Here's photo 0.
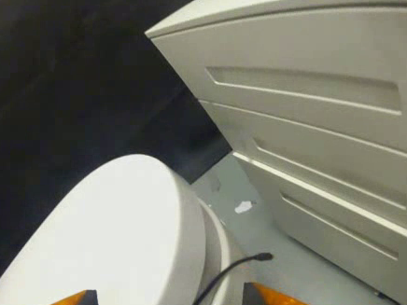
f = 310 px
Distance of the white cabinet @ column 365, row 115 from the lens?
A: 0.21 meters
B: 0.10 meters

A

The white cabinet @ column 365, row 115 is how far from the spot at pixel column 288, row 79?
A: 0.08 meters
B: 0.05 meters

A

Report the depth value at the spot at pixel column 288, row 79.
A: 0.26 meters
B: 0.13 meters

A

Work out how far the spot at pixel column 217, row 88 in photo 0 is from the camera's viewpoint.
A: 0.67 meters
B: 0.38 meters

B

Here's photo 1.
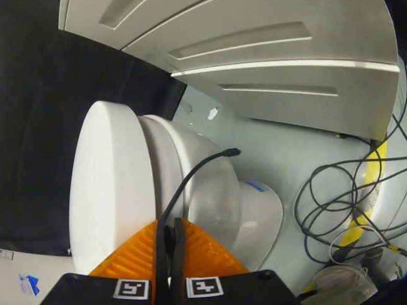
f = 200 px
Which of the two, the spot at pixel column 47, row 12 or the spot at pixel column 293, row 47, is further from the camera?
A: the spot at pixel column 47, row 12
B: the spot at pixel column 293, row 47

A

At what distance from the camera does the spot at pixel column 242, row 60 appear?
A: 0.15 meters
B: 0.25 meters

B

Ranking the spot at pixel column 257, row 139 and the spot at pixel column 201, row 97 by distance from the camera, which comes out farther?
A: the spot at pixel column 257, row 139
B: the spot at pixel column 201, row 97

B

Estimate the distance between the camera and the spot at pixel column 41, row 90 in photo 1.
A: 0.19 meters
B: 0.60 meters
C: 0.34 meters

B

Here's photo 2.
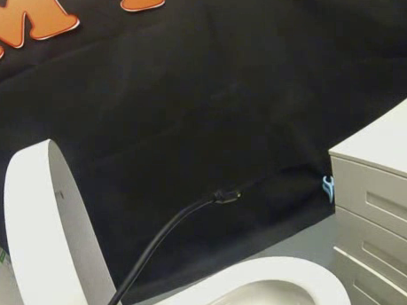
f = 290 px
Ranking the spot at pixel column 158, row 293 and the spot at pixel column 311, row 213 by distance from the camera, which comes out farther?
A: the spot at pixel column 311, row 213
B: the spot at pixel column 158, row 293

A

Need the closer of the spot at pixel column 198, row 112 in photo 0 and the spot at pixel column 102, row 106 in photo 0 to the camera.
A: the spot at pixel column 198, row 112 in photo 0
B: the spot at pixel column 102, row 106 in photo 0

B

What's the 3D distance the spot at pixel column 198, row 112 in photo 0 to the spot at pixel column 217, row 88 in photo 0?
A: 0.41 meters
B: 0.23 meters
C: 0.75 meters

C

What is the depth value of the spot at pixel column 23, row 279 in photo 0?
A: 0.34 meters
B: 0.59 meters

A

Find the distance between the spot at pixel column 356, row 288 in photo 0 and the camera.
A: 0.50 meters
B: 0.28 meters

A

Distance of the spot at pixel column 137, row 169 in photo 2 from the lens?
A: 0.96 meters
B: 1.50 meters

A

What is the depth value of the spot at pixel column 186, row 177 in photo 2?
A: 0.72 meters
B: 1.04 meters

B

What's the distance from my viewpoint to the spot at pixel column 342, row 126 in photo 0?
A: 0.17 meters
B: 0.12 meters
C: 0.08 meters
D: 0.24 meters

D

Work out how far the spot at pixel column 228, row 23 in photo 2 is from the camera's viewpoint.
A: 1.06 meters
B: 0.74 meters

A

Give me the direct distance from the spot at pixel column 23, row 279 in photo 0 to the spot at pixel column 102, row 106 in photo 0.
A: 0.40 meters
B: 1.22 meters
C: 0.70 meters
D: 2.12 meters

C

